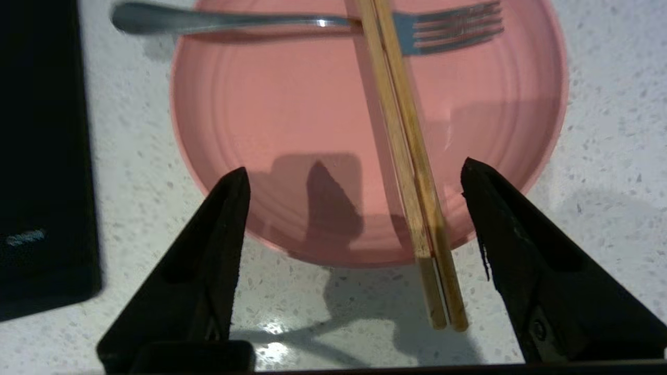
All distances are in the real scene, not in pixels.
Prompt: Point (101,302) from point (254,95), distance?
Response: My estimate is 15.4 centimeters.

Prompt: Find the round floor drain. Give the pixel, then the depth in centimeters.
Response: The camera can't see the round floor drain from here.

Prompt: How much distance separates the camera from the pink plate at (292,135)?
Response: I'd estimate 19.7 centimeters.

